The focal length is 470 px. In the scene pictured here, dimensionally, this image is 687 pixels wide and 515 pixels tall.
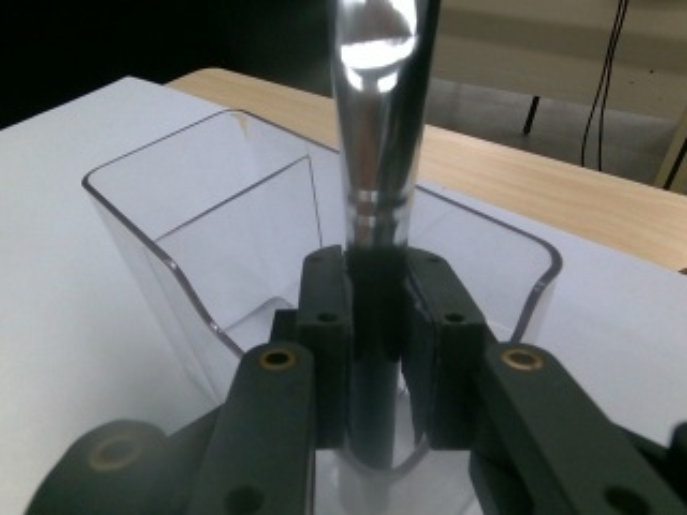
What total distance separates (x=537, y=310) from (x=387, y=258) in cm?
3.7

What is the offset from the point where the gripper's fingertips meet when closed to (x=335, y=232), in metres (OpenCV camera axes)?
(-0.008, -0.015, 0.055)

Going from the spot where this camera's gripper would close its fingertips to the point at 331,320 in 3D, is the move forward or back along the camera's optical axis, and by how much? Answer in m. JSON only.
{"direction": "back", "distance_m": 0.036}

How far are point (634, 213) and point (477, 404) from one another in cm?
27.5

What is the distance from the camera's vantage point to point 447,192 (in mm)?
291

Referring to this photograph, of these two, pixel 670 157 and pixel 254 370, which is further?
pixel 670 157

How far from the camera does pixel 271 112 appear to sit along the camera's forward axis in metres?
0.447

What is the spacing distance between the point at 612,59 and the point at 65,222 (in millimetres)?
1264

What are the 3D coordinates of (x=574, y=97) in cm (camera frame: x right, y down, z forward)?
(60.7, -42.2, 124.0)

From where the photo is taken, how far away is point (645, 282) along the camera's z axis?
223 millimetres

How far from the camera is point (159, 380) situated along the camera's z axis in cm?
20.3

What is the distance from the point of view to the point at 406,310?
88 millimetres

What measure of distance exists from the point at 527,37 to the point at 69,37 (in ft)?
3.486

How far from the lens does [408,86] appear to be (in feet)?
0.220

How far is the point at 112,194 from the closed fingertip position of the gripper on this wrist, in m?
0.092

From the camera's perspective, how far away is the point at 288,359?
0.071 metres

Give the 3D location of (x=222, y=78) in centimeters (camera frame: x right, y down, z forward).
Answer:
(-13.8, -20.5, 52.6)

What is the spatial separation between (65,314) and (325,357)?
21.7cm

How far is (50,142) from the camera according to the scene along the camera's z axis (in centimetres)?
39.2

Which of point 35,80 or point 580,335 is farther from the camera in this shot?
point 35,80

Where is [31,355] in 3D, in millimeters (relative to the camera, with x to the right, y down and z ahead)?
(-151, 47, 219)

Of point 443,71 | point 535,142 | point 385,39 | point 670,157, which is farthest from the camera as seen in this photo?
point 535,142

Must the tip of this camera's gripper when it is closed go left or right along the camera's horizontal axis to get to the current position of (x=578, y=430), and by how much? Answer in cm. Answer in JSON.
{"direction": "right", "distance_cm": 2.2}

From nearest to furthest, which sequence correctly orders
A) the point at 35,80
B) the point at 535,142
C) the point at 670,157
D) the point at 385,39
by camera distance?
the point at 385,39 < the point at 35,80 < the point at 670,157 < the point at 535,142

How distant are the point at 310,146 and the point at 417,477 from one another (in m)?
0.104

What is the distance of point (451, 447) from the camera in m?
0.078
